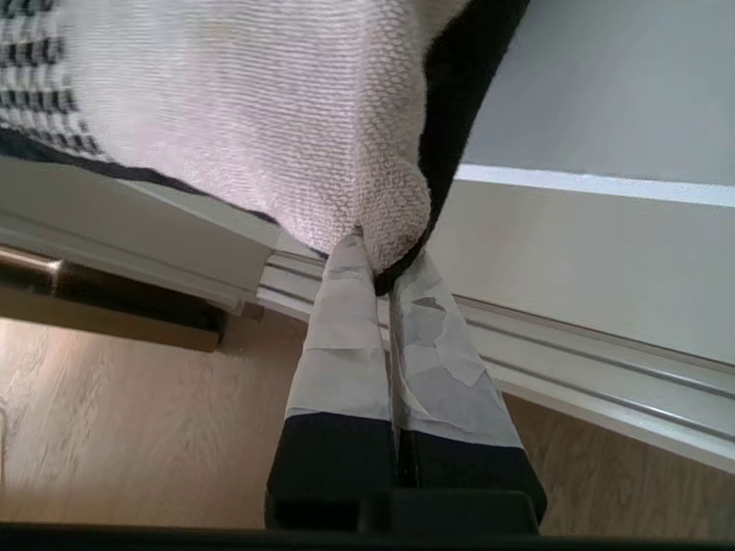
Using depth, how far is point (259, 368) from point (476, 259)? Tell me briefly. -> It's about 0.488m.
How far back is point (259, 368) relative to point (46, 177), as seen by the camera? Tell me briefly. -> It's 0.394m farther away.
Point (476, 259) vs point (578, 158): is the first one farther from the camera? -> Yes
